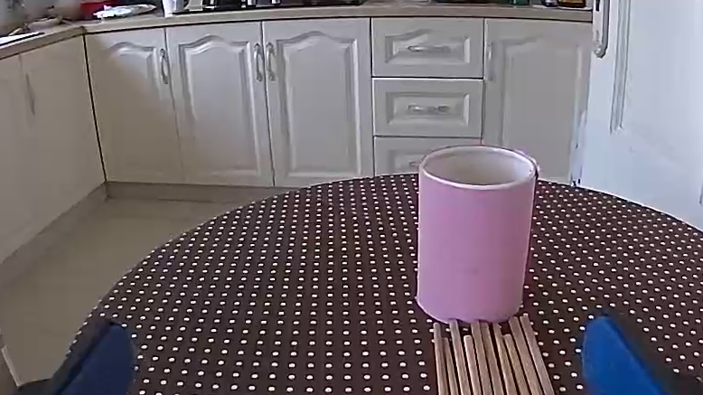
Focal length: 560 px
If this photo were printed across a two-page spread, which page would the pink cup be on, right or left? Right
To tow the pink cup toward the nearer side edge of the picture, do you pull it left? No
